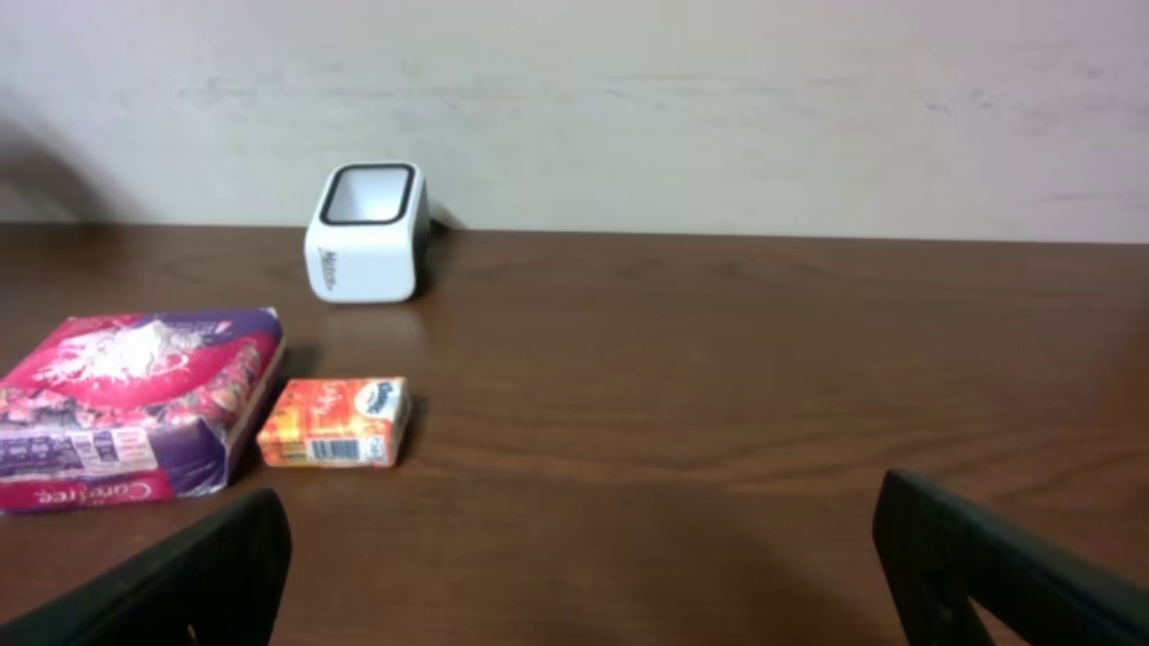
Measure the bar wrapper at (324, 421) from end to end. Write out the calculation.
Physical size ≈ 7.3 cm
Edge pixels: (268, 421), (404, 421)
Size in pixels = 404 - 268 = 136 px
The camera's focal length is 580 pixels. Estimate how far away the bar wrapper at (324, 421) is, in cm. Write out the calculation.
Distance = focal length * physical size / size in pixels = 580 * 7.3 / 136 = 31.1 cm
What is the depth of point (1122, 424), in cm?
34.6
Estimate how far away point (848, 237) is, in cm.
57.9
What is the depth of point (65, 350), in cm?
31.9
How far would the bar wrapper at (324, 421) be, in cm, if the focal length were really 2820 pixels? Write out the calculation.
Distance = focal length * physical size / size in pixels = 2820 * 7.3 / 136 = 151.4 cm
